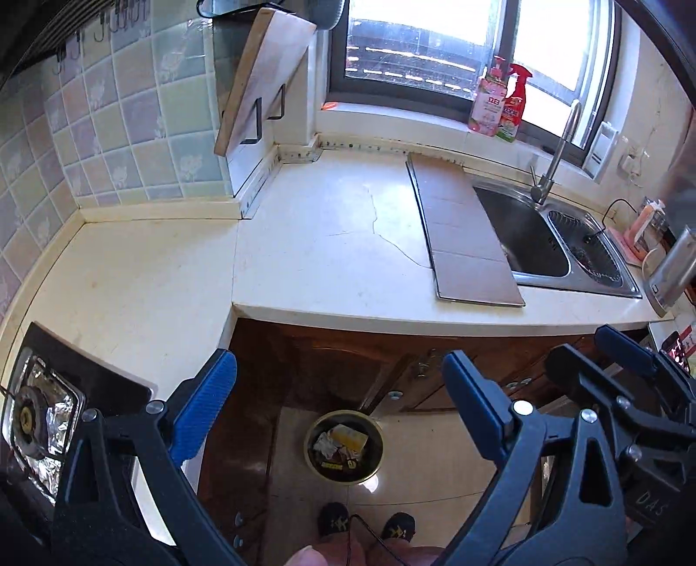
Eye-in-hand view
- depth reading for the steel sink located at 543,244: 649 mm.
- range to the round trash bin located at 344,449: 813 mm.
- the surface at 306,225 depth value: 481 mm.
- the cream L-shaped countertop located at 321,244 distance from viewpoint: 451 mm.
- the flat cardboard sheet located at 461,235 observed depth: 492 mm.
